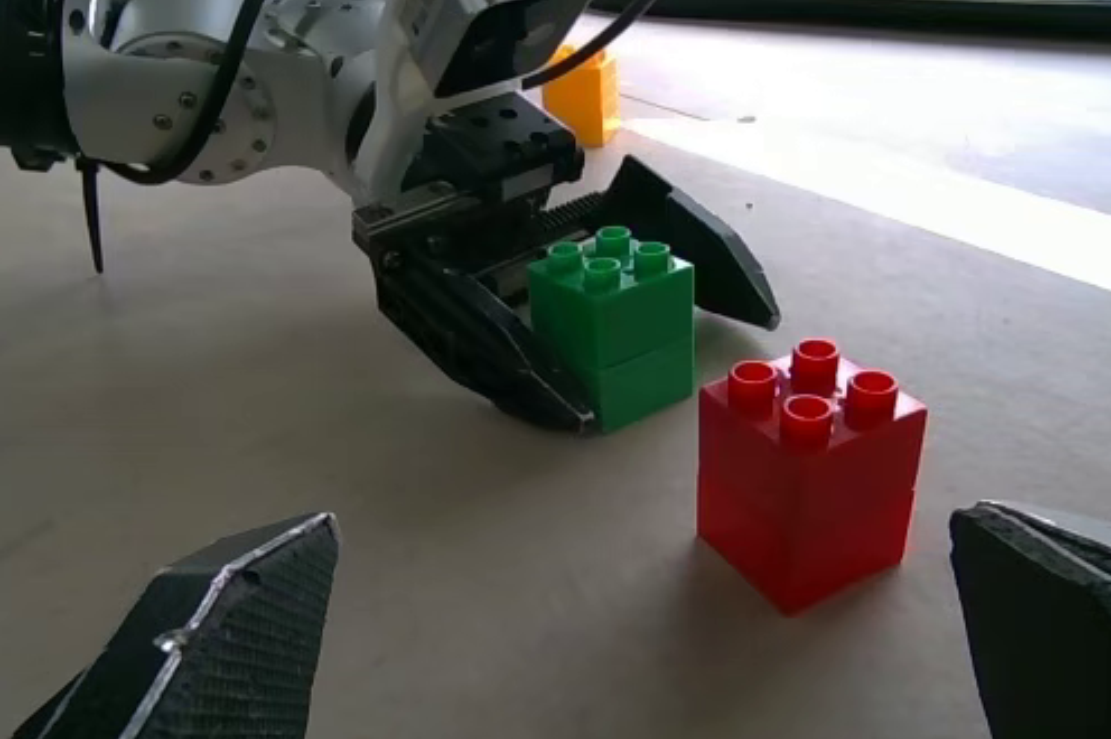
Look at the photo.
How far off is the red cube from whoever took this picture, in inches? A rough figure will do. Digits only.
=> 6
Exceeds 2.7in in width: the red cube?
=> Nope.
